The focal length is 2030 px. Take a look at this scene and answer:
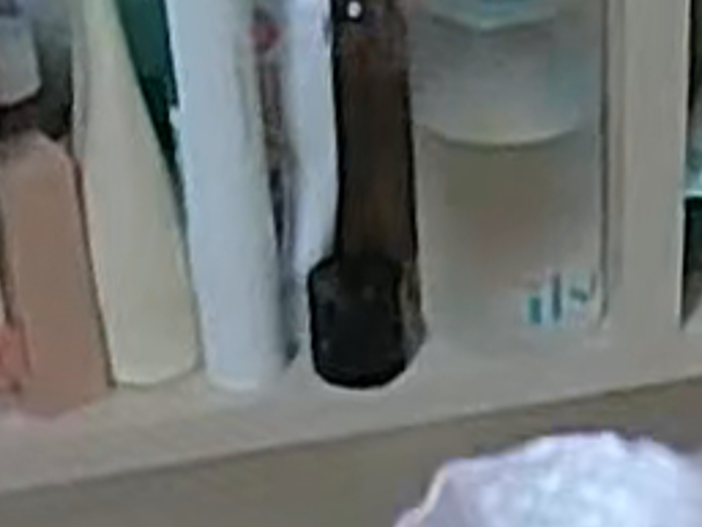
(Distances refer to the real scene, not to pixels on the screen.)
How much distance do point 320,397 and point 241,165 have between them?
0.073 meters

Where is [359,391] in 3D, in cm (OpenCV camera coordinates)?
(0.2, 3.5, 54.8)

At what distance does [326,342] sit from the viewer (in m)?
0.544

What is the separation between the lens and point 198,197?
0.514 m

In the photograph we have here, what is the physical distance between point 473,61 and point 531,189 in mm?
39

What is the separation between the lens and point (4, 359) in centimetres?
52.5

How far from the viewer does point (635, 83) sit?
0.503 meters

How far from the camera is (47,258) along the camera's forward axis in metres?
0.516

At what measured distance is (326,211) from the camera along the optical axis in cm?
53.6

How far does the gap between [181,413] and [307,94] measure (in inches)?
3.70

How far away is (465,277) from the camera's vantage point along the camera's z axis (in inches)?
21.53

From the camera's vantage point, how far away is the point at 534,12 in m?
0.518

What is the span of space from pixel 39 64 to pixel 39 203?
39 mm

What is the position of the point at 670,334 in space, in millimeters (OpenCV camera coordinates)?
(85, 19, 545)

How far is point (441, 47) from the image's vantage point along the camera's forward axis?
52.4 cm

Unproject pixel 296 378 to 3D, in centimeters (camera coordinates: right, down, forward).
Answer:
(-1.5, 3.1, 54.4)
